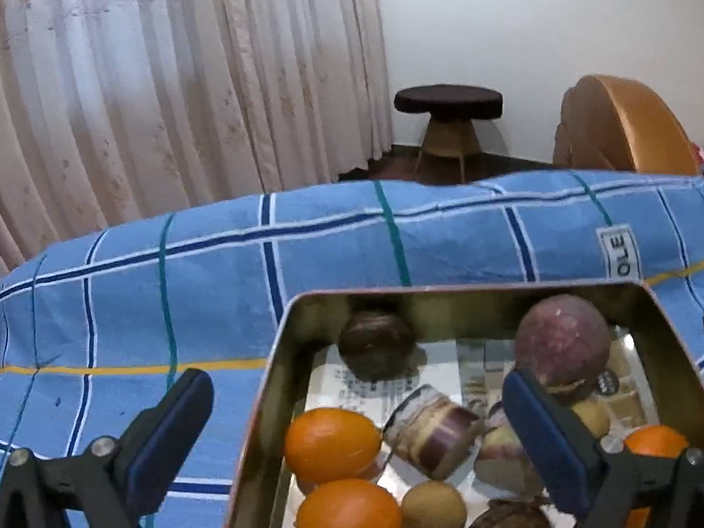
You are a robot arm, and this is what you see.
If the round purple fruit at [562, 341] slid into the small tan fruit at [433, 515], which way would the small tan fruit at [433, 515] get knocked from the camera's view, left or right?
Options: left | right
-> left
Would a student be correct in claiming the camera is closer to the dark brown fruit at [376, 353] than to the small tan fruit at [433, 515]?
Options: yes | no
-> no
